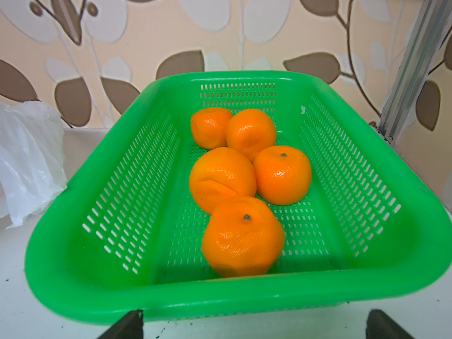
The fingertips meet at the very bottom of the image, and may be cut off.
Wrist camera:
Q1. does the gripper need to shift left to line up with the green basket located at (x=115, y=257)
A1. yes

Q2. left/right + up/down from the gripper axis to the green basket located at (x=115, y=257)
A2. left 11.1 cm, down 3.4 cm

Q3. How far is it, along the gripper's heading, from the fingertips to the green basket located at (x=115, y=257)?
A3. 7.9 cm

